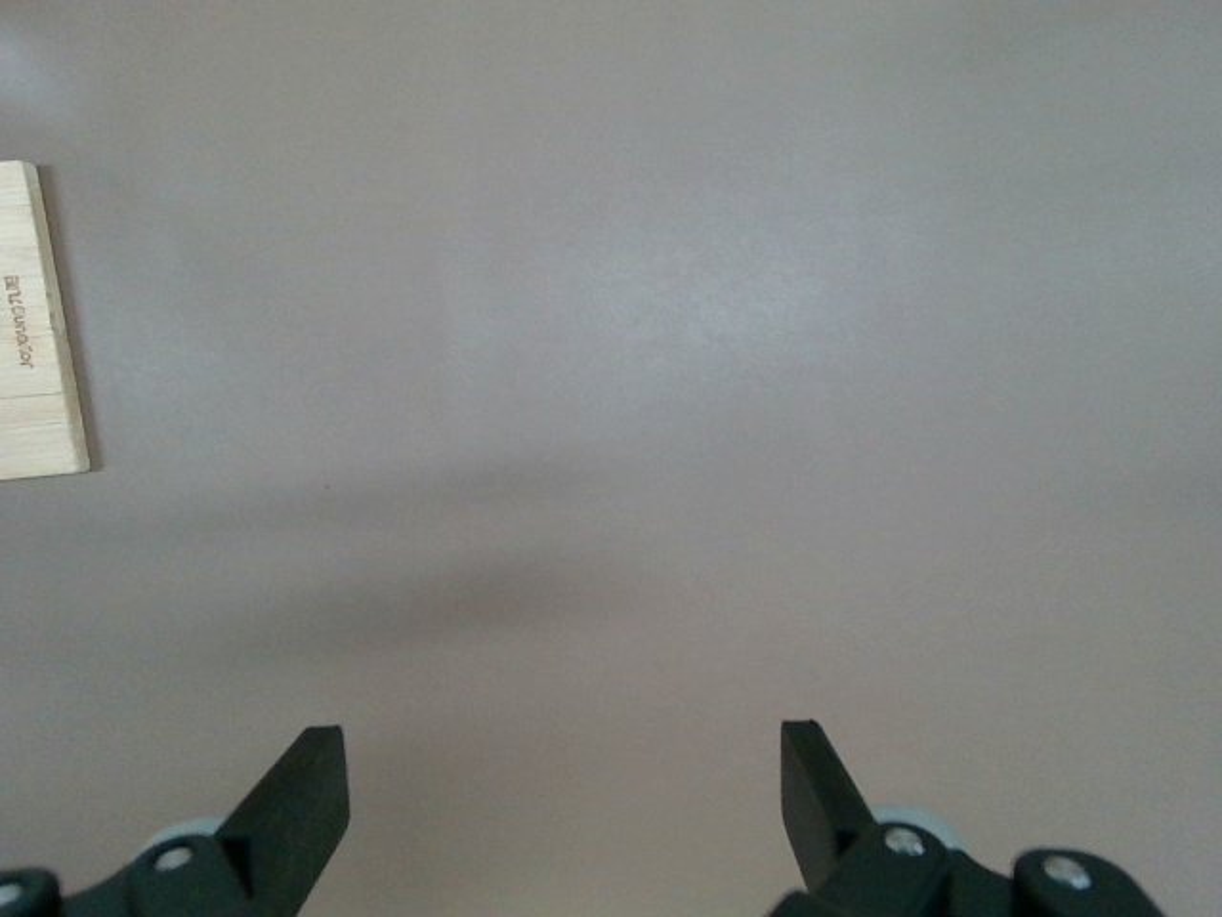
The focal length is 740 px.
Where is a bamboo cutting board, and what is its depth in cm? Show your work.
Position in the image: (41, 405)
Opposite edges: (44, 213), (44, 474)
Span in pixels = 474 − 213 = 261 px
Real span ≈ 20.1 cm
Depth = focal length × real span / span in pixels = 740 × 20.1 / 261 = 57.0 cm
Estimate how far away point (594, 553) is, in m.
0.61
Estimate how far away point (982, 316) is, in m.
0.60
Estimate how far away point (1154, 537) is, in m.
0.63
